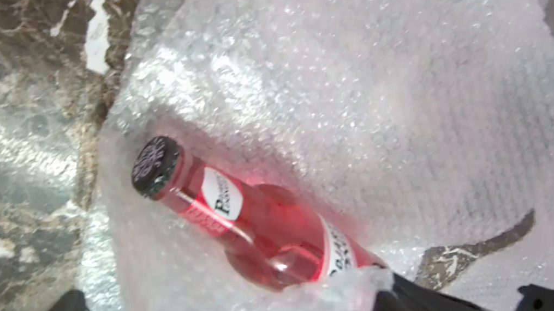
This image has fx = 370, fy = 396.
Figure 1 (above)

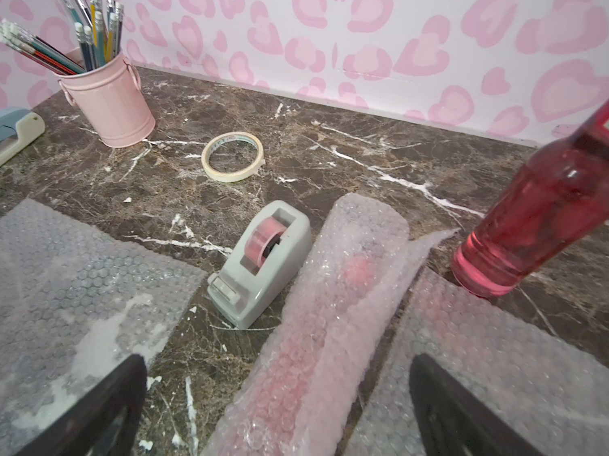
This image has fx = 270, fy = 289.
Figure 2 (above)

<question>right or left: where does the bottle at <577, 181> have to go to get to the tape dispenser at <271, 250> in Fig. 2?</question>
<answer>left</answer>
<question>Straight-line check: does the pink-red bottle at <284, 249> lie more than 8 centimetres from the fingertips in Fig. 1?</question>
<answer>yep</answer>
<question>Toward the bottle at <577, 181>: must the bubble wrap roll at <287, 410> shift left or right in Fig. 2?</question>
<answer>right</answer>
